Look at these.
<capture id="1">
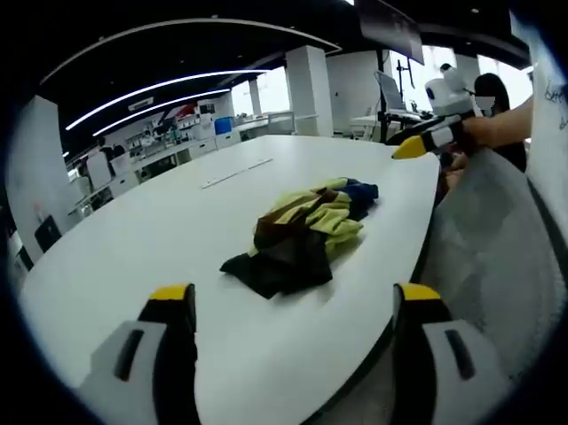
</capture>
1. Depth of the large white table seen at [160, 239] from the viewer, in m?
The camera sees the large white table seen at [160, 239] at a depth of 0.33 m.
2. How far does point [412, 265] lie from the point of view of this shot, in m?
Measured from the camera, point [412, 265] is 0.20 m away.
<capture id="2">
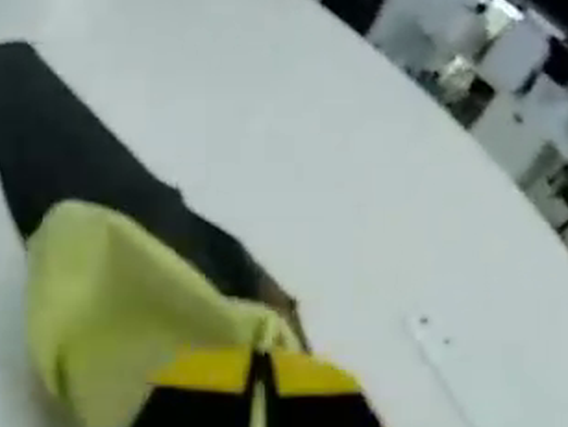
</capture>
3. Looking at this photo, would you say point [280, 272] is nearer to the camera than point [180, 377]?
no
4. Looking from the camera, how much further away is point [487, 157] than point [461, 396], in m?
From the viewpoint, point [487, 157] is farther than point [461, 396] by approximately 0.53 m.
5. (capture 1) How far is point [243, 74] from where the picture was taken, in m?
From the lens, point [243, 74] is about 5.39 m away.
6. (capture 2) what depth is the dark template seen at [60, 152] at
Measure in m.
The distance between the camera and the dark template seen at [60, 152] comes out to 0.31 m.
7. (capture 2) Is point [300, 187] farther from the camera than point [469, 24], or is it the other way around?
Comparing point [469, 24] and point [300, 187], the more distant object is point [469, 24].
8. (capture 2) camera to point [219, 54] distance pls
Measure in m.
Point [219, 54] appears at a camera distance of 0.60 m.
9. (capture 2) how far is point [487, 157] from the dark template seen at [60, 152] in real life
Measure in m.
Taking depth into account, the dark template seen at [60, 152] and point [487, 157] are 0.90 m apart.
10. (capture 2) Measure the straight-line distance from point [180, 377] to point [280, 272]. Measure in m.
A straight line from point [180, 377] to point [280, 272] would be 0.25 m long.
